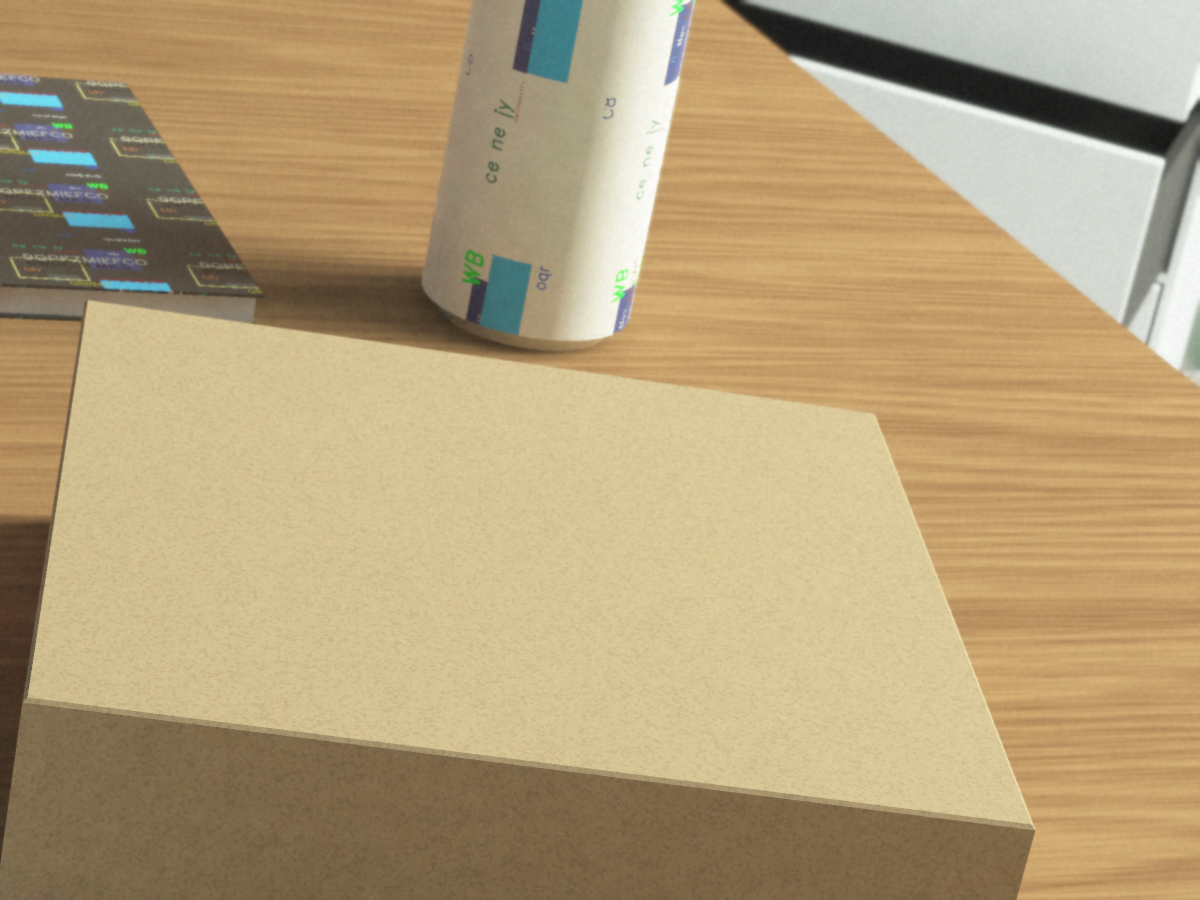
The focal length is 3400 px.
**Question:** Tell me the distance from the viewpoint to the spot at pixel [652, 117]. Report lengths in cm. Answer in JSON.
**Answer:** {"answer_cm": 99.6}

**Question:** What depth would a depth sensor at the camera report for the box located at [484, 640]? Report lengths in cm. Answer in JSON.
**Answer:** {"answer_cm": 70.1}

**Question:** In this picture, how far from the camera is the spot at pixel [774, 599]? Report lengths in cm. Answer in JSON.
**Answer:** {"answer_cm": 74.6}

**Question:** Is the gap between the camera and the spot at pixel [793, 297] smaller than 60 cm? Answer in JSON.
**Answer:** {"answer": false}

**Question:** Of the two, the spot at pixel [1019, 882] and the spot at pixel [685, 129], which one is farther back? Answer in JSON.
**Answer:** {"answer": "spot at pixel [685, 129]"}

